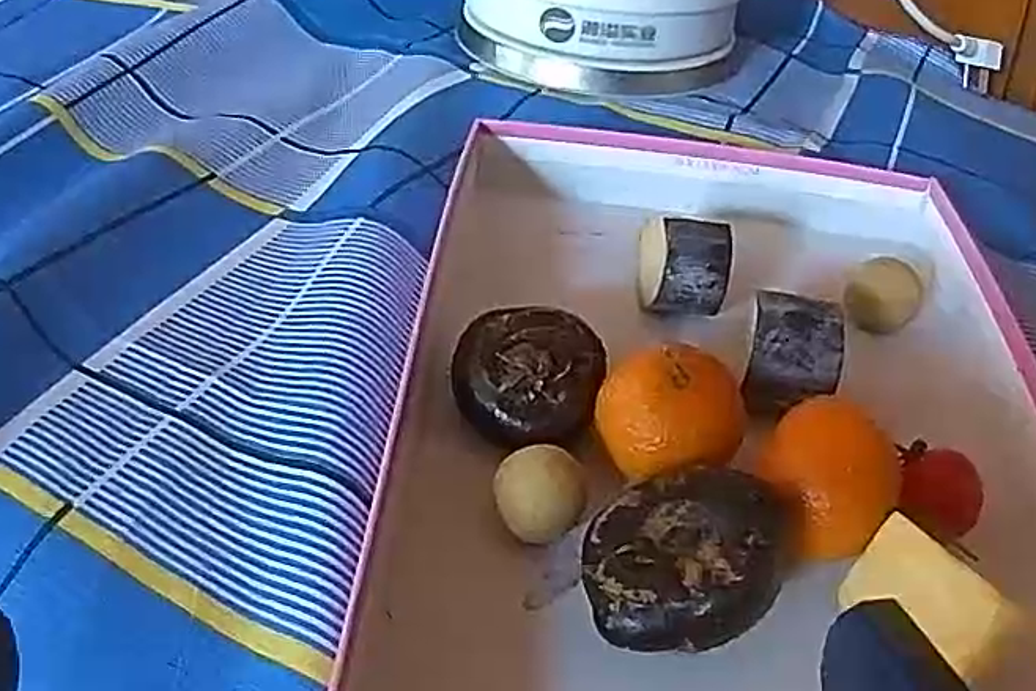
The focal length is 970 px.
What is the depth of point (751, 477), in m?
0.211
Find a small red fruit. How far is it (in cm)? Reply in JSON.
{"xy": [937, 488], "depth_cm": 22.6}
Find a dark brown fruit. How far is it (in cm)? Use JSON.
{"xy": [682, 559], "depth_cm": 20.1}
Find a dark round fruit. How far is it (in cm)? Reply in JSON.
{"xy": [525, 367], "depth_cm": 25.7}
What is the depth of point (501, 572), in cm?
23.1
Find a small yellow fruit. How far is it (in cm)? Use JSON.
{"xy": [534, 482], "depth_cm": 23.0}
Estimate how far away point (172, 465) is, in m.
0.258
